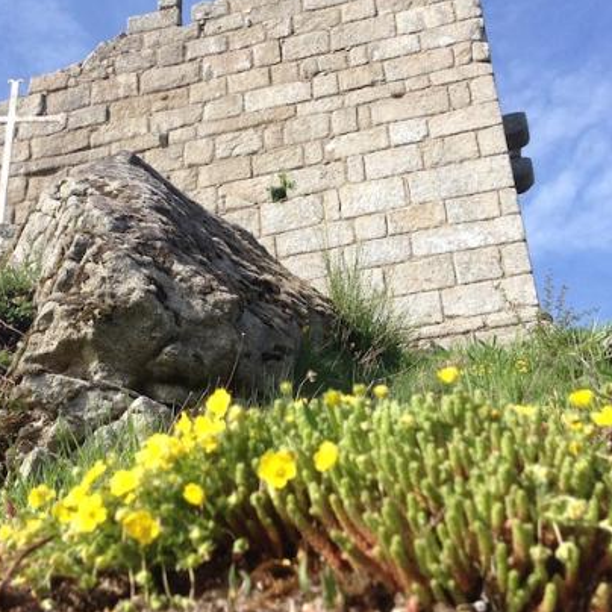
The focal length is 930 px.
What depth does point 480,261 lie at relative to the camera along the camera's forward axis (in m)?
7.25

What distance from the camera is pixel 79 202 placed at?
14.4 ft

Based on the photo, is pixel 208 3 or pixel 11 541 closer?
pixel 11 541

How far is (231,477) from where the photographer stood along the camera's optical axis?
2.28m

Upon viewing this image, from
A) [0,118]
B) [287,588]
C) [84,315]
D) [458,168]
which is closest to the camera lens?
[287,588]

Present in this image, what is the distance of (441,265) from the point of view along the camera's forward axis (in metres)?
7.33

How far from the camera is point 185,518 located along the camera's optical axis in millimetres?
2197

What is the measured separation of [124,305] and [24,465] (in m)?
0.79

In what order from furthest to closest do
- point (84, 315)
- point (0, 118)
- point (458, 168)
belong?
point (0, 118)
point (458, 168)
point (84, 315)

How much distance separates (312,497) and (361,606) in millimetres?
254

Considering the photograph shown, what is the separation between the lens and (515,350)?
16.0 ft

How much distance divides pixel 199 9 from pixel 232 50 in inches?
26.3

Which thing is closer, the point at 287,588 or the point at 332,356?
the point at 287,588

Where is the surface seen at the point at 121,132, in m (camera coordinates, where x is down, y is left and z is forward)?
(-1.66, 1.76, 8.74)

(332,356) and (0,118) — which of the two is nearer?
(332,356)

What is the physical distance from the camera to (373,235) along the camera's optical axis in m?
7.61

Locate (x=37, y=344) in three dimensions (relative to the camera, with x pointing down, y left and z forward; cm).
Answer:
(17, 117, 399)

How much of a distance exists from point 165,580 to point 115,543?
21cm

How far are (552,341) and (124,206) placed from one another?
2386 mm

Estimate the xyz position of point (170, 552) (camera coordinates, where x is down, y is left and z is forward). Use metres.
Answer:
(0.57, 0.32, 2.17)

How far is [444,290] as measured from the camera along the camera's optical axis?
7241 millimetres

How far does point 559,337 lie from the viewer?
520 centimetres

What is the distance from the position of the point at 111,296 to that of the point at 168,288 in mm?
279
